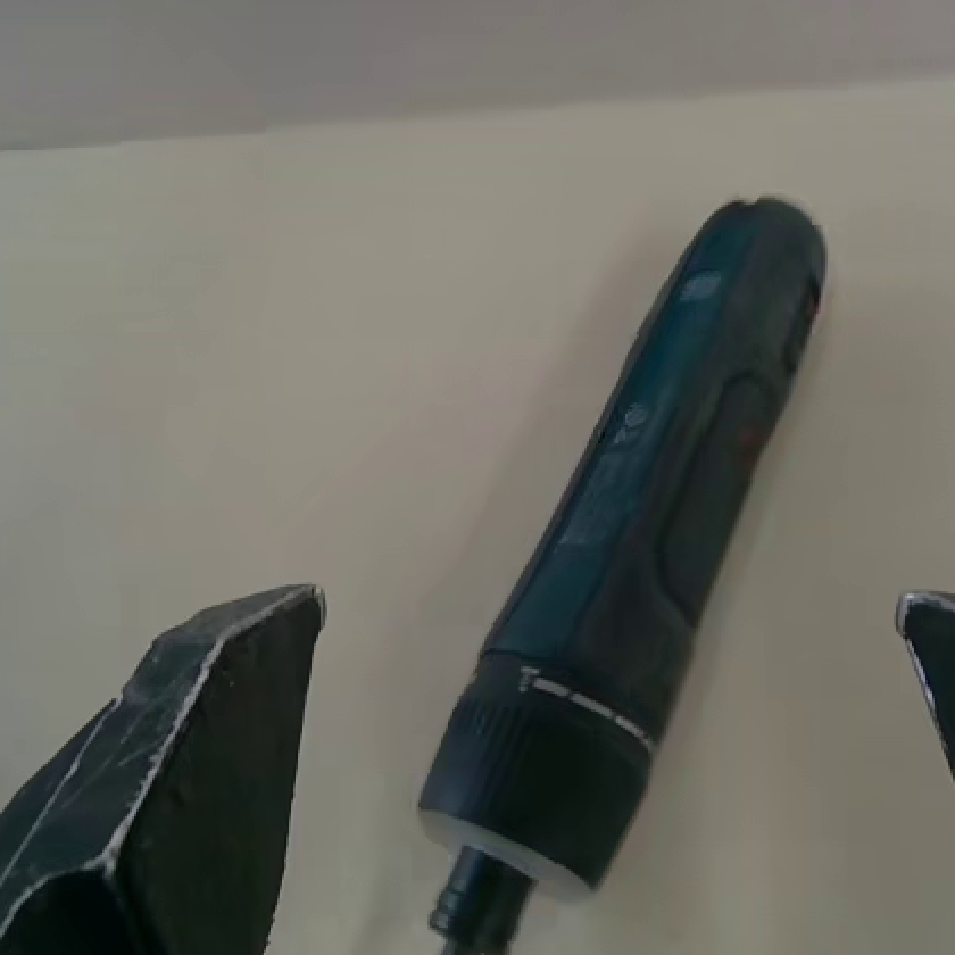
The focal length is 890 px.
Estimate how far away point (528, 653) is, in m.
0.152
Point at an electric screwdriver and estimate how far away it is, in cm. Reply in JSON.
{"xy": [553, 733], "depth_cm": 14.2}
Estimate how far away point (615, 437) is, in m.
0.179
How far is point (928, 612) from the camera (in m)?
0.096
